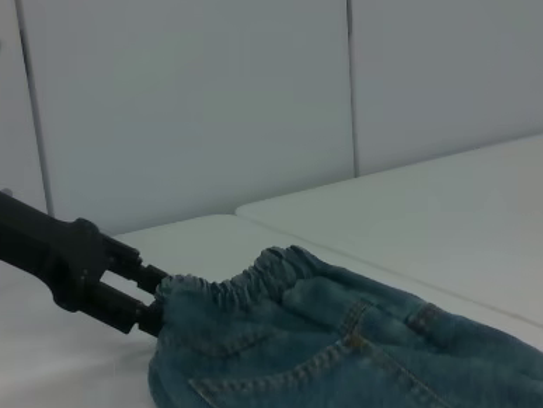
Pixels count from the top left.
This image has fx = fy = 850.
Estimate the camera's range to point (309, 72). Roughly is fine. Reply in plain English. Maybe 98 cm.
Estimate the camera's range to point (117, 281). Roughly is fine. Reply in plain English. Maybe 73 cm.
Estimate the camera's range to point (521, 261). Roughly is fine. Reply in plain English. Maybe 71 cm.
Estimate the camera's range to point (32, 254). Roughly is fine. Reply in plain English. Maybe 54 cm.
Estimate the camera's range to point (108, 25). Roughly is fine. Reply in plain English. Maybe 85 cm.
